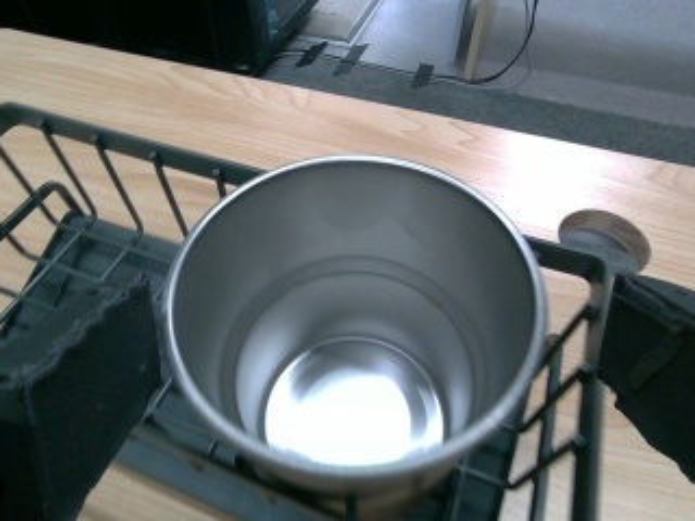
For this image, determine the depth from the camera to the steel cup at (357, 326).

Approximately 6.1 in

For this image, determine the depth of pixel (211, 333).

Approximately 4.7 in

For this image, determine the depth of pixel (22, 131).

Approximately 13.4 in

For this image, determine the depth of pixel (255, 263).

Approximately 5.1 in

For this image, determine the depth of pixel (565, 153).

Approximately 12.6 in

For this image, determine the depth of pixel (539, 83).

Approximately 61.5 in

